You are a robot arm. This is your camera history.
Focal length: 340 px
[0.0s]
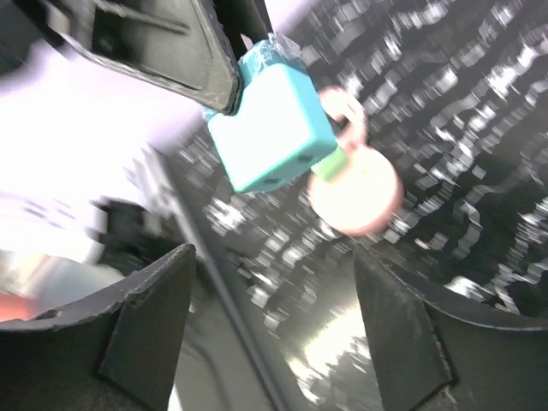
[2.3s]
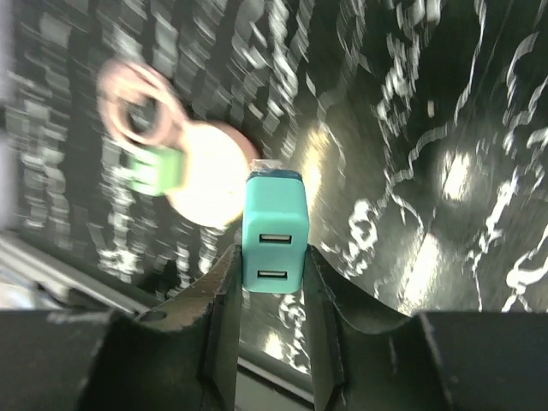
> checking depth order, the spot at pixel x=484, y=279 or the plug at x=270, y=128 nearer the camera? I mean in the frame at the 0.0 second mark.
That would be the plug at x=270, y=128.
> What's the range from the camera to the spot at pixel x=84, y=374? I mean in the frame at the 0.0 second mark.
Maybe 2.6 in.
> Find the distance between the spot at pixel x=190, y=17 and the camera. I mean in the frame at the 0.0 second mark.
I'd estimate 5.2 in.
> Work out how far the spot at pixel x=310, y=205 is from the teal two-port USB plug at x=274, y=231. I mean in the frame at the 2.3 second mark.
It's about 7.7 in.
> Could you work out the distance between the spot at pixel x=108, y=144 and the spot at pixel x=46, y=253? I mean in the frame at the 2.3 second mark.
9.3 in
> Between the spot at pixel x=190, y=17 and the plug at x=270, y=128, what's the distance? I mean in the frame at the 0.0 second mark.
2.3 in
